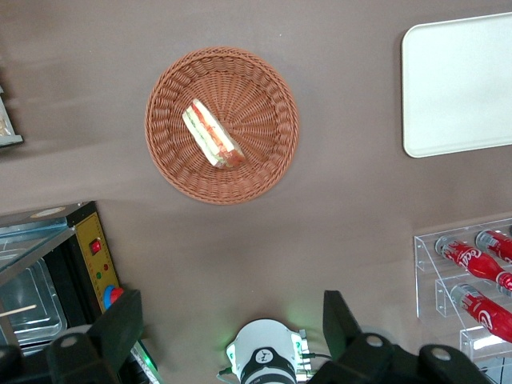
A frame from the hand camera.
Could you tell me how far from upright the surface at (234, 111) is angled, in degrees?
89
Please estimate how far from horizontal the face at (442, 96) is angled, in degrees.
0
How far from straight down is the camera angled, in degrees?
14
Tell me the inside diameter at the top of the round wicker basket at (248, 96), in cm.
27.4
